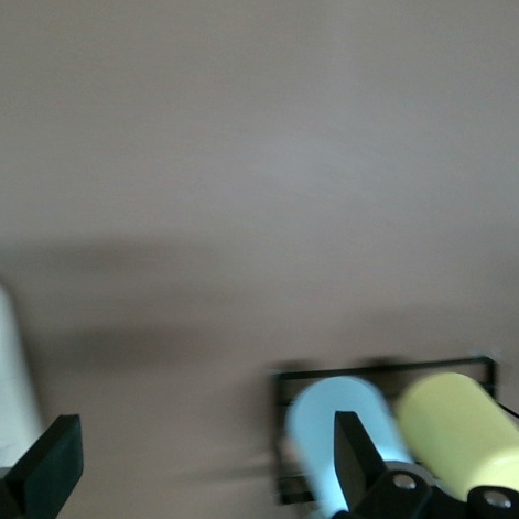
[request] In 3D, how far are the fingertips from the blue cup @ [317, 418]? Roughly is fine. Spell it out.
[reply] One hundred sixty-three millimetres
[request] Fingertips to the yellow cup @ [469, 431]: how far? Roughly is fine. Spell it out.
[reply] Two hundred twenty-six millimetres
